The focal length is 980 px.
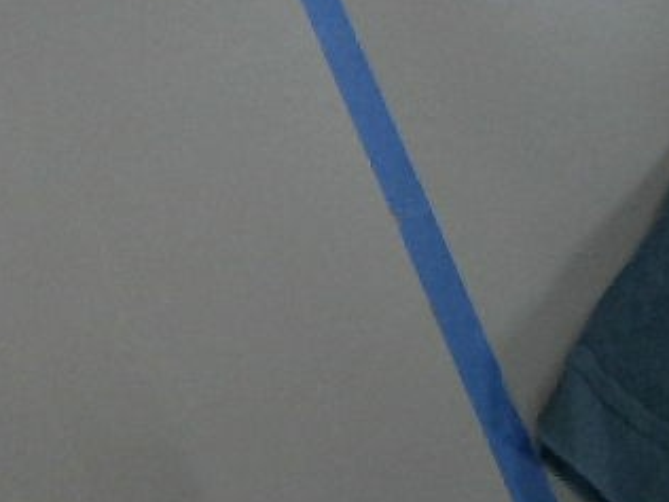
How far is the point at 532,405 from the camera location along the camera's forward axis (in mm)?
246

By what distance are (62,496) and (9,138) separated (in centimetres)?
8.5

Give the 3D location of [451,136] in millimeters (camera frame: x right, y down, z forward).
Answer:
(31, -30, 256)

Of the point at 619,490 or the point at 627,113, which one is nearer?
the point at 619,490

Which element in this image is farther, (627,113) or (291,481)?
(627,113)

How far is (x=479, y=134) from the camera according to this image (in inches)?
10.11

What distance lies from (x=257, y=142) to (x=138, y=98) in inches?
1.26

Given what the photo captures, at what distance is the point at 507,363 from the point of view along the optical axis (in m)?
0.247

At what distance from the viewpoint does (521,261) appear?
252 mm

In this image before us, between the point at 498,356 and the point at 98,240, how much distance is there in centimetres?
10.2

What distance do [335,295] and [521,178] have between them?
5.8 cm

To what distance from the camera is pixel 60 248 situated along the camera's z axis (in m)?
0.236

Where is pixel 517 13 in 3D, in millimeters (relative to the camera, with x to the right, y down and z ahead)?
(50, -65, 265)

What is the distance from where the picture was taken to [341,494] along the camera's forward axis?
0.772 feet

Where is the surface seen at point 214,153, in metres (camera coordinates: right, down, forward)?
(-0.030, -0.024, 0.246)

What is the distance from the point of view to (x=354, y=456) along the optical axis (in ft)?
0.778

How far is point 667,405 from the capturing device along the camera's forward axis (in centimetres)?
24.8

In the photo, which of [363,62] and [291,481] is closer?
[291,481]

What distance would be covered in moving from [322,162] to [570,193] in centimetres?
6.5

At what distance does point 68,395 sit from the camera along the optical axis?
230mm

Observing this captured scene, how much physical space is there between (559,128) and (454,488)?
96 millimetres
